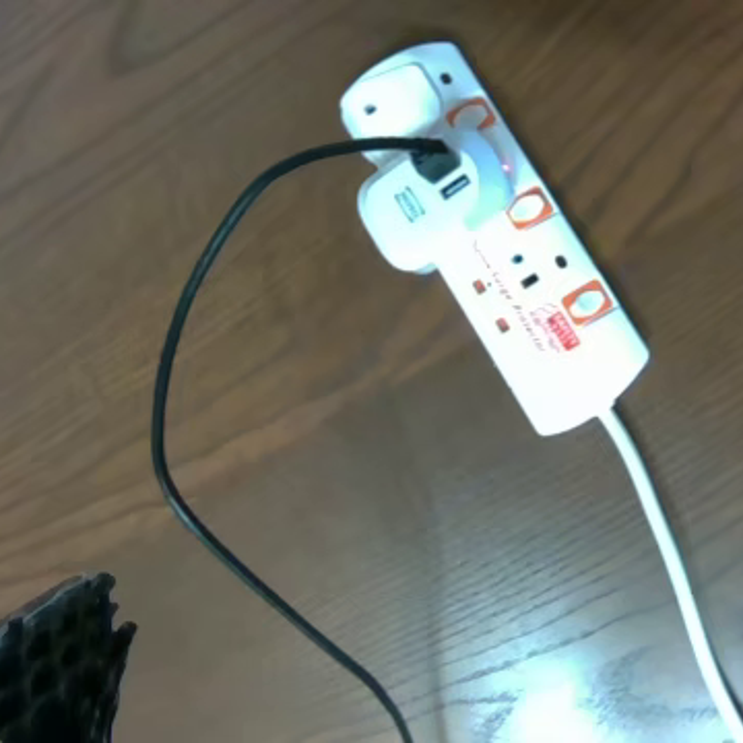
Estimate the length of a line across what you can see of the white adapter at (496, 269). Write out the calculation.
True span ≈ 20.5 cm
Endpoints: (368, 70), (591, 417)
Apparent span = √((591 − 368)² + (417 − 70)²) = 412 px
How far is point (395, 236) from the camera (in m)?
0.307
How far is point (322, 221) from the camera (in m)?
0.375
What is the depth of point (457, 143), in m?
0.298
